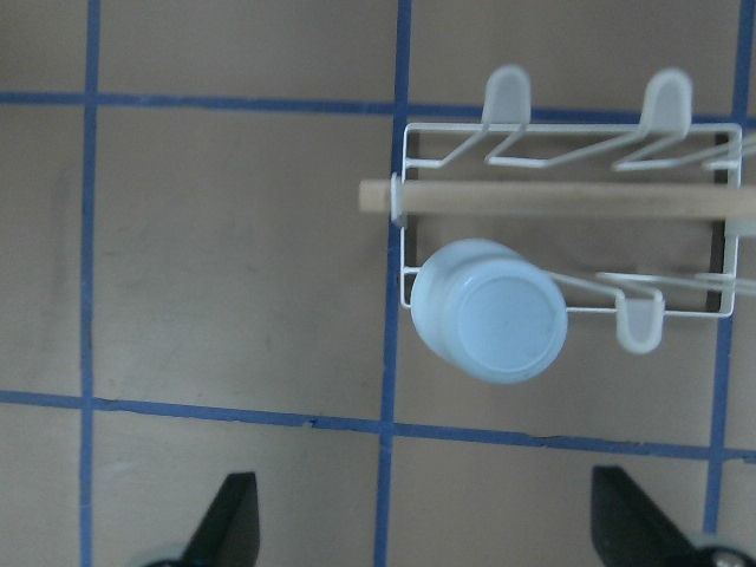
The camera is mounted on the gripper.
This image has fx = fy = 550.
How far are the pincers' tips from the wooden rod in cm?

11.6 centimeters

